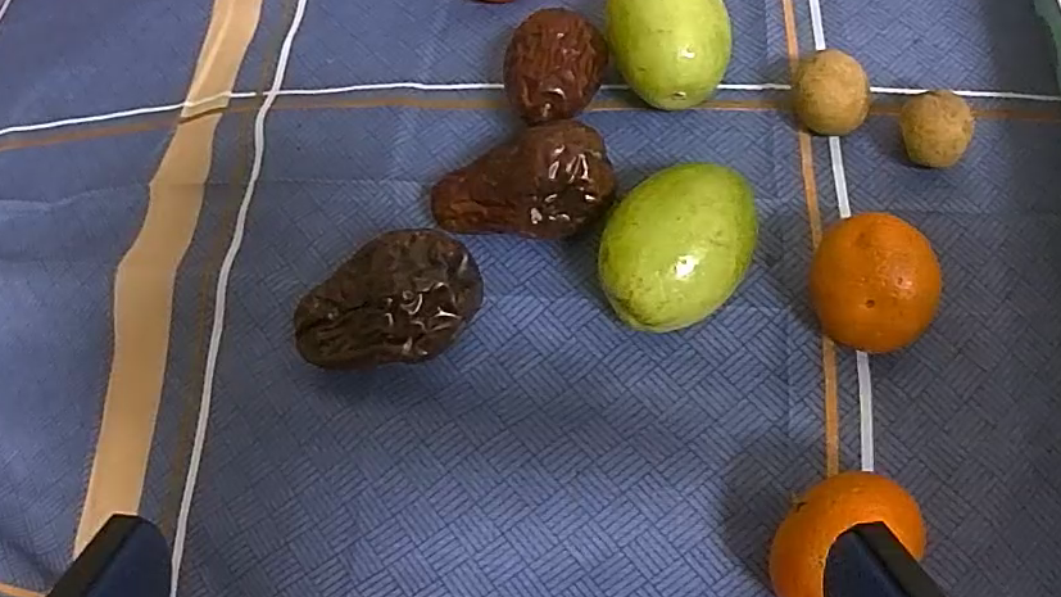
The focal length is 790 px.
If your eyes travel down the frame, which of the dark wrinkled date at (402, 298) or the small brown fruit at (937, 125) is the final one they meet?
A: the dark wrinkled date
B: the small brown fruit
A
If something were placed exactly halfway between the small brown fruit at (937, 125) and the dark wrinkled date, would it appear to the right of the small brown fruit at (937, 125)?
A: no
B: yes
A
Someone behind the camera has a finger on the dark wrinkled date. Should I tell them to slide it left or right to reach the small brown fruit at (937, 125)?
A: left
B: right
B
